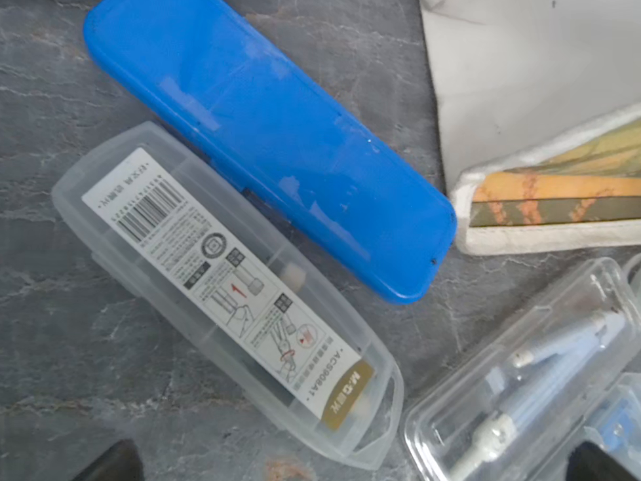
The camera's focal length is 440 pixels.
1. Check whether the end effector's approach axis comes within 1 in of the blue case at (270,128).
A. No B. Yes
A
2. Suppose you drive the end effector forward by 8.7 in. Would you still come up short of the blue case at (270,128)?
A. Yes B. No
B
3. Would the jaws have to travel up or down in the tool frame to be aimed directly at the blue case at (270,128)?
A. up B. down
A
